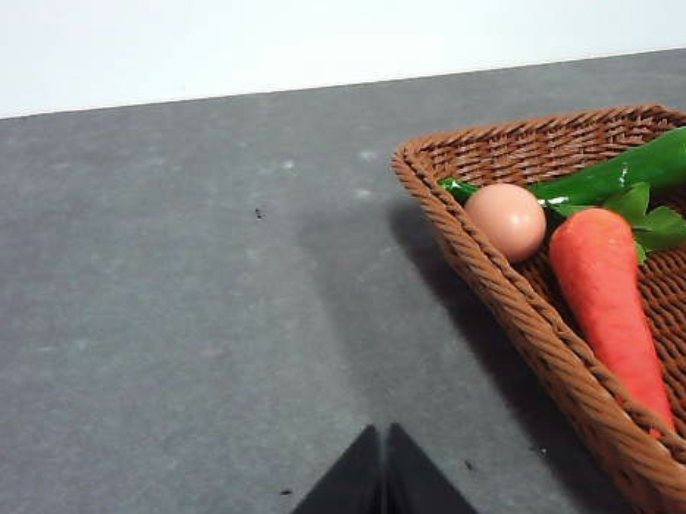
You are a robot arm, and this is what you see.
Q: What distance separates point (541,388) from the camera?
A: Around 0.30 meters.
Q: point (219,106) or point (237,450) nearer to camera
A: Point (237,450).
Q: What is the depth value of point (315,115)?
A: Around 0.65 meters.
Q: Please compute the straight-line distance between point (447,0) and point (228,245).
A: Around 0.40 meters.
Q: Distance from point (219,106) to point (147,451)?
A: Around 0.46 meters.
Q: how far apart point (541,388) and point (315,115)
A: Around 0.42 meters.
